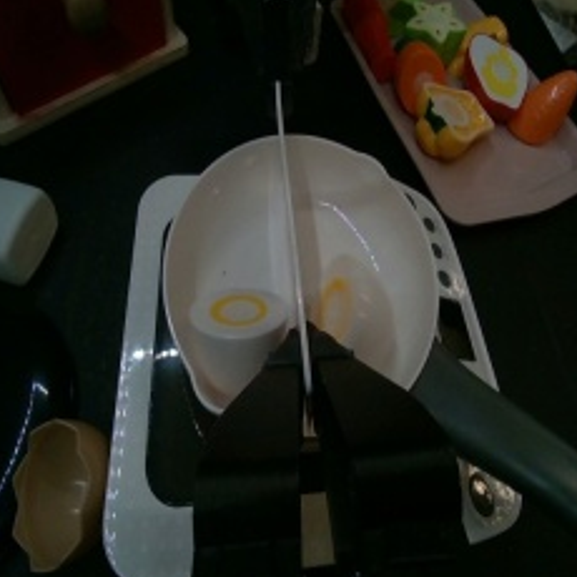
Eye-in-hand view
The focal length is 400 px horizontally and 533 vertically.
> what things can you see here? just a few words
pan, toy eggs, toy vegetables, tray, toy stove, eggshell
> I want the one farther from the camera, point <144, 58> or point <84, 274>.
point <144, 58>
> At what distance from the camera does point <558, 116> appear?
about 12.0 inches
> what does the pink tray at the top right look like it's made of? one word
plastic
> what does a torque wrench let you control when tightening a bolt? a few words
how tightly it's turned
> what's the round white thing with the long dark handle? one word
pan
